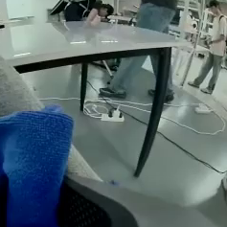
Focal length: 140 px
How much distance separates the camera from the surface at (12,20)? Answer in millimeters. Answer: 3032 millimeters
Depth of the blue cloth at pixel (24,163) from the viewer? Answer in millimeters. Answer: 73 millimeters
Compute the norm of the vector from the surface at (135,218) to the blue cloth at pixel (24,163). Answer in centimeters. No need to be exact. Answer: 7 centimeters
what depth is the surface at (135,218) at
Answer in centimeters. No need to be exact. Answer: 6 centimeters
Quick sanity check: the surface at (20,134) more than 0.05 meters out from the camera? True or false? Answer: True
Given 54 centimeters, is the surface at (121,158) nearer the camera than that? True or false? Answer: False
